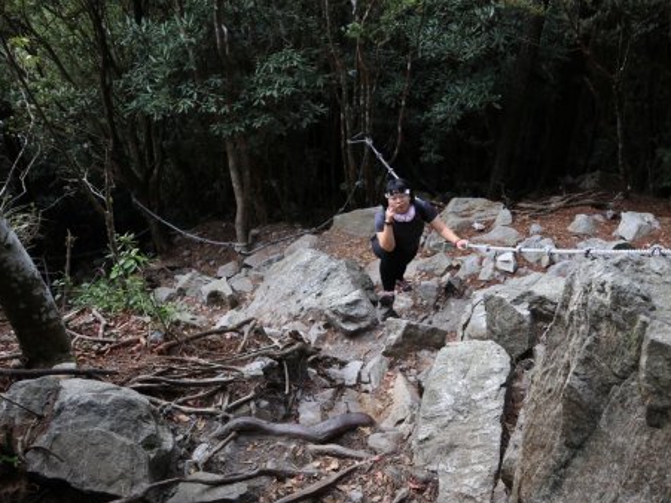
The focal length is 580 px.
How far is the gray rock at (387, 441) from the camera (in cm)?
433.6
